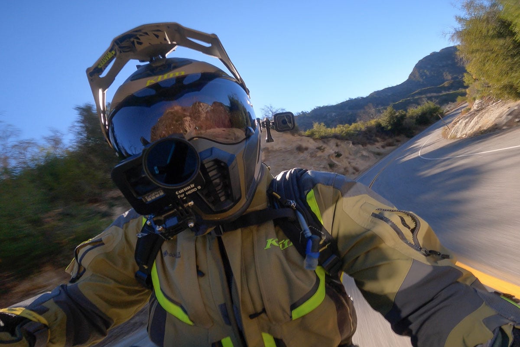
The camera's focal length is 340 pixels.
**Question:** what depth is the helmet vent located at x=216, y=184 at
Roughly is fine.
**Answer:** 50 cm

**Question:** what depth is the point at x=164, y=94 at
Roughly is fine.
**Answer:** 55 cm

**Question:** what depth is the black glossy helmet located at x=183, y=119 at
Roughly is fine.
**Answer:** 54 cm

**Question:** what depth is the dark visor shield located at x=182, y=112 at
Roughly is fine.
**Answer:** 54 cm

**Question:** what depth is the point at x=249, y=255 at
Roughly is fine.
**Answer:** 48 cm

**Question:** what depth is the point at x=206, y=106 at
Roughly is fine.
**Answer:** 56 cm

